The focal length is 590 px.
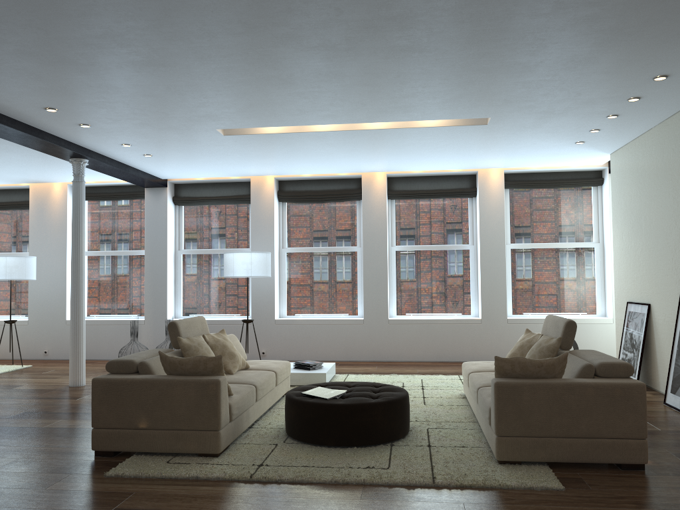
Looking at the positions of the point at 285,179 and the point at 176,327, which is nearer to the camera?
the point at 176,327

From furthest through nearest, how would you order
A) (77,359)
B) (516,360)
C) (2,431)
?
(77,359)
(2,431)
(516,360)

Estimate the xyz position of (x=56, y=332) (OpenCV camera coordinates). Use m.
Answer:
(-4.82, 1.32, 10.02)

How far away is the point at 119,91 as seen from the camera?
5242 mm

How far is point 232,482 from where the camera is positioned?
381 cm

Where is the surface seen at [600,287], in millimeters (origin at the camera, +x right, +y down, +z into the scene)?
(4124, 510, 9318)

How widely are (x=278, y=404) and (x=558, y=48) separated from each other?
4196 millimetres

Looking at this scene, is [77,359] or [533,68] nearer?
[533,68]

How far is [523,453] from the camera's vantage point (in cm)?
402

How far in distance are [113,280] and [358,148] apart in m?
5.30

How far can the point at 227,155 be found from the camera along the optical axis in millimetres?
7949

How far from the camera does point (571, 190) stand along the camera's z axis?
9.48m

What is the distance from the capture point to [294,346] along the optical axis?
31.2 feet

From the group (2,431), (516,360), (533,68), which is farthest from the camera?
(2,431)

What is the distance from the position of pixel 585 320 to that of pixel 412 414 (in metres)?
4.63

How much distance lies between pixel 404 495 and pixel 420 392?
3.20 m

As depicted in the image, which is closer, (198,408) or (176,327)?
(198,408)

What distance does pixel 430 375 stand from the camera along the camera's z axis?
25.8ft

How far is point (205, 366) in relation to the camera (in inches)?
174

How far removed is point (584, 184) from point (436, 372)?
153 inches

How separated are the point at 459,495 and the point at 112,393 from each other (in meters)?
2.59

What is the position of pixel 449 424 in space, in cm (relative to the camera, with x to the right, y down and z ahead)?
(96, 149, 517)

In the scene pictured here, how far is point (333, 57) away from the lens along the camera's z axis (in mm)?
4484
